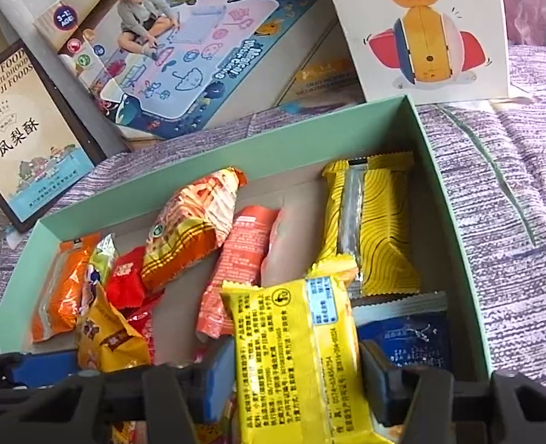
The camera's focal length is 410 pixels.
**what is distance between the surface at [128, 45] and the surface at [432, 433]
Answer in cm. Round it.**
Best guess: 45 centimetres.

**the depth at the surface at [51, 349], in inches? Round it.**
13 inches.

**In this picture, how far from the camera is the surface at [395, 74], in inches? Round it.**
That's 13 inches.

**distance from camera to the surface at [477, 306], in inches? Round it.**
Roughly 6 inches.

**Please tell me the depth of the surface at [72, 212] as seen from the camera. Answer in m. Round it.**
I'd estimate 0.37 metres.

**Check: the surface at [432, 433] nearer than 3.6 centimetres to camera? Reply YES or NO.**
NO

